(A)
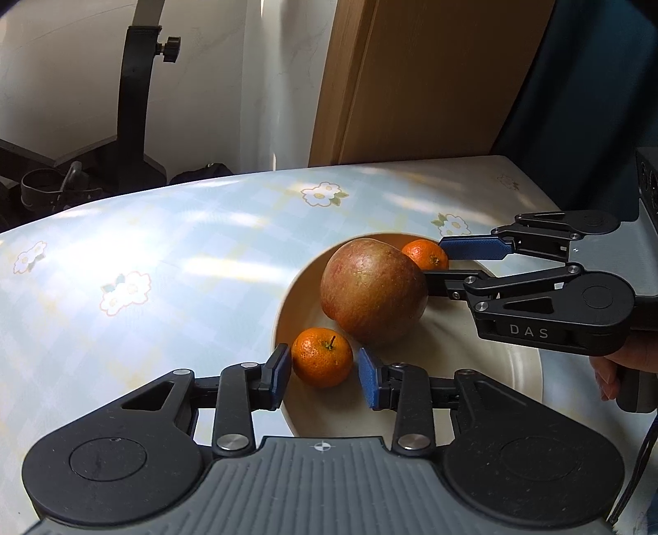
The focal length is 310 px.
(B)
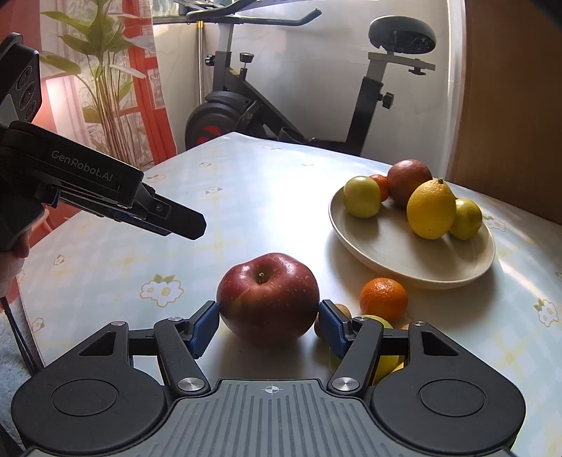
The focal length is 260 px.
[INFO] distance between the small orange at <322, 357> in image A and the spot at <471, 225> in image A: 24.0cm
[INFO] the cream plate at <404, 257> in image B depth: 23.7cm
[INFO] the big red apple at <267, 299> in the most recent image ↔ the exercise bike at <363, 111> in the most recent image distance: 77.4cm
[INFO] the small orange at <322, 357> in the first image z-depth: 16.0cm
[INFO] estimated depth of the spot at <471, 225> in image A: 30.6cm
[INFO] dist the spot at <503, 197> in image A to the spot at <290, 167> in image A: 36.1cm
